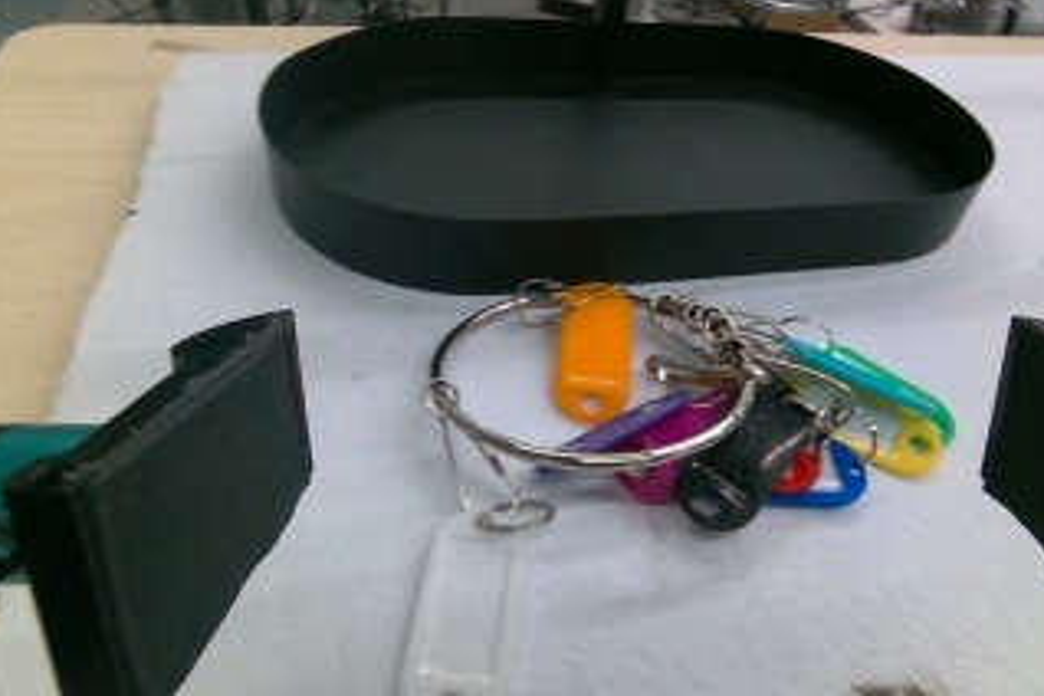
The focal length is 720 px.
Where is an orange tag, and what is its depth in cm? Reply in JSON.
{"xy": [595, 323], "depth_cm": 21.9}
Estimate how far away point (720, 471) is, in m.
0.177
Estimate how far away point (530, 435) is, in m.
0.195
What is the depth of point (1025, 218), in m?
0.316
